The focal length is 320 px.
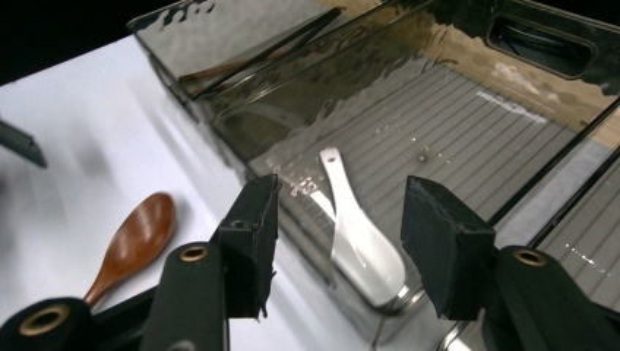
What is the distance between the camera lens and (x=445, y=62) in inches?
12.87

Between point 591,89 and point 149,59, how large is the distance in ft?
1.176

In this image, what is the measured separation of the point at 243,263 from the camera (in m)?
0.072

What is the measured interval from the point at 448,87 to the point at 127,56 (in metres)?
0.388

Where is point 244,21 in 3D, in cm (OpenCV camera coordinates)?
(-7.3, -17.5, 35.9)

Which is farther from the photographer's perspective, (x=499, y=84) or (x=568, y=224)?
(x=499, y=84)

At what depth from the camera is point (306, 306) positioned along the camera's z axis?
0.652ft

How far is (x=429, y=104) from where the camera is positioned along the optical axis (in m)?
0.295

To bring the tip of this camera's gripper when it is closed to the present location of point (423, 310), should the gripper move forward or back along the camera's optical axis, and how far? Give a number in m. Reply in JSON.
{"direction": "forward", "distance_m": 0.077}

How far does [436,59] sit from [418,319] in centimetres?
25.9

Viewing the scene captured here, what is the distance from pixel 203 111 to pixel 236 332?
14.5 centimetres

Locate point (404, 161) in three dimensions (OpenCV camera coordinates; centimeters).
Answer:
(7.7, -1.1, 25.8)

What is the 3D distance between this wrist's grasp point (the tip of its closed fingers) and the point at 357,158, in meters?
0.158

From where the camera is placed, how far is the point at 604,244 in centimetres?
20.0

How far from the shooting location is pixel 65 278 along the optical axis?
8.99 inches

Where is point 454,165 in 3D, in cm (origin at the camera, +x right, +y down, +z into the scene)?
(11.4, -0.7, 25.0)

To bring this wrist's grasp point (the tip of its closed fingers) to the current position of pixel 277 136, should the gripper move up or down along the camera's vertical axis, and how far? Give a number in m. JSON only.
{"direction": "up", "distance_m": 0.036}

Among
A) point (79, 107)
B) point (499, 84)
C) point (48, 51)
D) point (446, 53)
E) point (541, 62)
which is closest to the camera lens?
point (541, 62)

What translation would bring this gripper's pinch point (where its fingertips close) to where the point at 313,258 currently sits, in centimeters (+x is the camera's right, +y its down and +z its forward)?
(-0.7, 4.0, 6.6)

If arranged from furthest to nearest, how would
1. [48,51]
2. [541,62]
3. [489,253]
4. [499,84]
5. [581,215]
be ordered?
[48,51]
[499,84]
[541,62]
[581,215]
[489,253]

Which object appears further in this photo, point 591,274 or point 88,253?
point 88,253

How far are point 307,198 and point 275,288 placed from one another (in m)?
0.072

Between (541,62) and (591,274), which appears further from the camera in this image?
(541,62)

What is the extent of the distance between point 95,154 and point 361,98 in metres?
0.258

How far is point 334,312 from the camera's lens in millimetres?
194

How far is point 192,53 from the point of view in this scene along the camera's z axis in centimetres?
34.2

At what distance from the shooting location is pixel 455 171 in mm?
247
